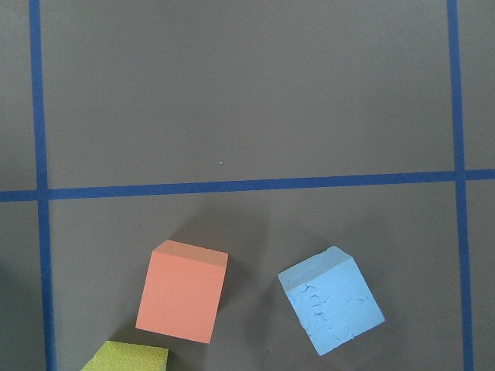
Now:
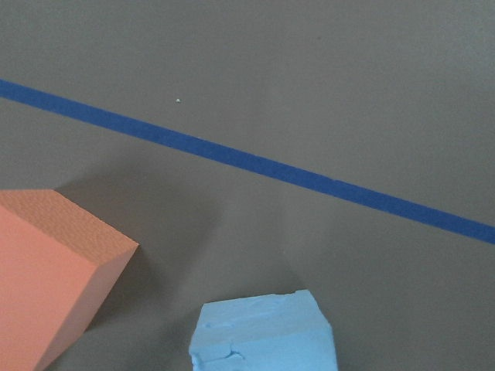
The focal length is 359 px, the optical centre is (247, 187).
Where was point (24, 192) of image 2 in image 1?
[162, 246]
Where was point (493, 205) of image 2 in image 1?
[422, 160]
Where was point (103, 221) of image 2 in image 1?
[202, 247]
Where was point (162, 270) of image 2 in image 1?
[246, 263]
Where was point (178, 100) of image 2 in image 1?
[220, 162]
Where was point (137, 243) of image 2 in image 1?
[227, 253]
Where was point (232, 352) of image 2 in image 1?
[307, 286]
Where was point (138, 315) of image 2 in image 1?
[242, 294]
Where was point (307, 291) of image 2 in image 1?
[333, 246]
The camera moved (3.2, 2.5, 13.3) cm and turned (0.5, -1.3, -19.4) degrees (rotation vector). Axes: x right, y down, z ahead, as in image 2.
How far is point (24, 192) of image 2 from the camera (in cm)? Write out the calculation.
In image 1: (162, 246)
Lens distortion: small
Without the rotation = (162, 246) rotated by (-0.5, 1.3, 19.4) degrees = (155, 219)
Disparity in x = 155 - 24 = 131 px
Pixels from centre = 155 - 247 = -92 px
Depth = (focal length * move right - pixels from centre * move ahead) / disparity = (359 * 3.2 - (-92) * 13.3) / 131 = (1148.8 - (-1223.6)) / 131 = 2372.4 / 131 = 18.1 cm
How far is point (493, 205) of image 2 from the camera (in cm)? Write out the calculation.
In image 1: (422, 160)
Lens distortion: small
Without the rotation = (422, 160) rotated by (-0.5, 1.3, 19.4) degrees = (431, 225)
Disparity in x = 431 - 493 = -62 px
Pixels from centre = 431 - 247 = 184 px
Depth = (focal length * move right - pixels from centre * move ahead) / disparity = (359 * 3.2 - 184 * 13.3) / (-62) = (1148.8 - 2447.2) / (-62) = -1298.4 / (-62) = 20.9 cm
